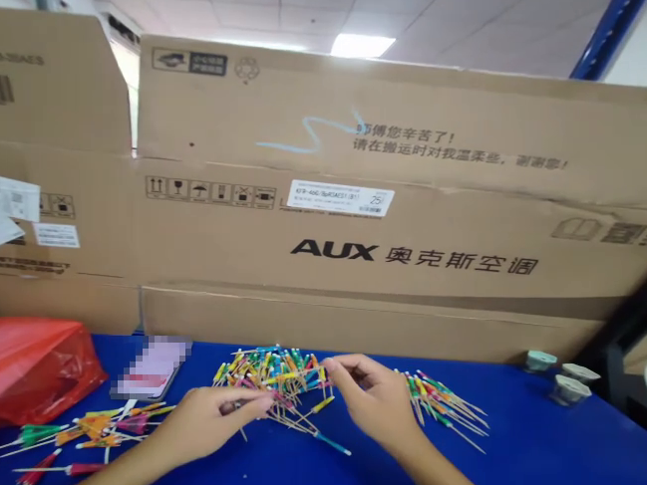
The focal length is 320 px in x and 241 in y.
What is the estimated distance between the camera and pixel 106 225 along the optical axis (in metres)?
0.426

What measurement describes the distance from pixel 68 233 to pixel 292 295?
1.245 feet

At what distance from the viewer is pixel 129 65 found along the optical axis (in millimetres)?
361

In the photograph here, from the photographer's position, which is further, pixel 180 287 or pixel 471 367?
pixel 471 367

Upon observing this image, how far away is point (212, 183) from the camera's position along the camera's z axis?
0.432 metres

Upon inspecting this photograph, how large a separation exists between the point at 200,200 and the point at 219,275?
0.534 ft

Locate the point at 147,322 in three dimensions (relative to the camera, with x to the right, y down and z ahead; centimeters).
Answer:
(-32.0, 19.1, 51.3)

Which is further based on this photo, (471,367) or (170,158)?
(471,367)

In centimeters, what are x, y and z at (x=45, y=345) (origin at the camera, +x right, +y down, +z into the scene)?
(-40.8, 20.1, 37.9)

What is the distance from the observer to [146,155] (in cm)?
39.9

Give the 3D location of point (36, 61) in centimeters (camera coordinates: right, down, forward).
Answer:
(-32.4, -27.4, 32.6)

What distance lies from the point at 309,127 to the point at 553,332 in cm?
64.3

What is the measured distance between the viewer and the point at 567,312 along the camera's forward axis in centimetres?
67.1

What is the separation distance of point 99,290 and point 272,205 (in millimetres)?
353

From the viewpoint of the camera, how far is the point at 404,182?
1.613 ft

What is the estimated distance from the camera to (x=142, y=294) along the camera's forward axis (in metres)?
0.486

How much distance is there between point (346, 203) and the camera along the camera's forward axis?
0.483m

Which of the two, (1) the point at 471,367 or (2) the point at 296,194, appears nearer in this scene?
(2) the point at 296,194

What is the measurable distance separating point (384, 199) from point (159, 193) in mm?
318

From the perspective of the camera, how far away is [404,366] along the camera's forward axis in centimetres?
60.5

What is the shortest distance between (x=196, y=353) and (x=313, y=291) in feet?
0.825
